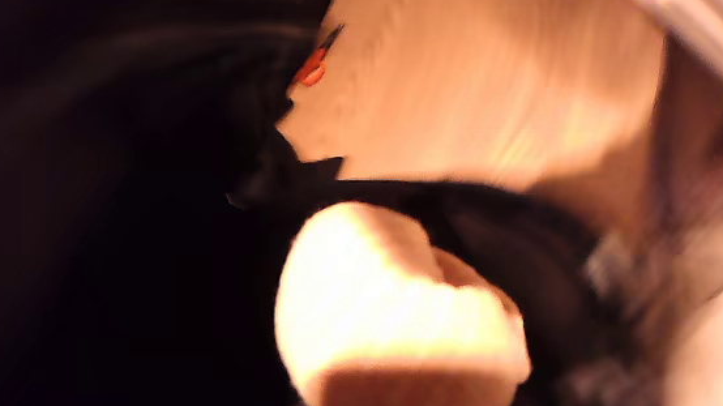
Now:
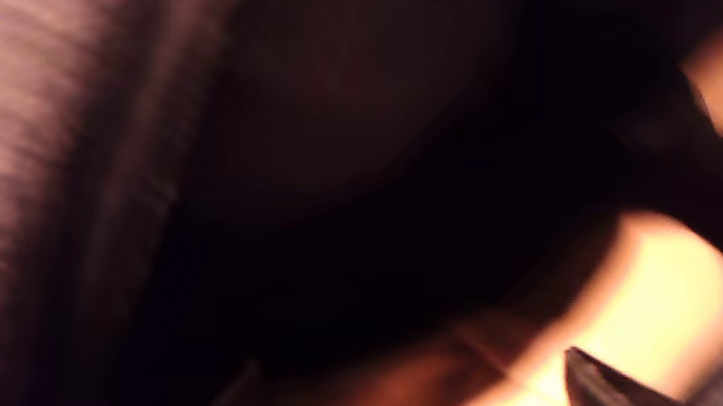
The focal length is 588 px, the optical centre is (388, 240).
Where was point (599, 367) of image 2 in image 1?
on the gripper
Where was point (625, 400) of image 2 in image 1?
on the gripper
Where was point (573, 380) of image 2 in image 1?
on the gripper
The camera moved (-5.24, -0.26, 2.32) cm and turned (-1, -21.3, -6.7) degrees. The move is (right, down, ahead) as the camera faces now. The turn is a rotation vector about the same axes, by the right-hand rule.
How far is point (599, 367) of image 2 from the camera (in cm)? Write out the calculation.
Match in image 1: it moves with the camera, so can't triangulate
Depth by eye ≈ 11.8 cm
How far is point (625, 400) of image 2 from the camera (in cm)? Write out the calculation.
Match in image 1: it moves with the camera, so can't triangulate
Depth by eye ≈ 10.4 cm
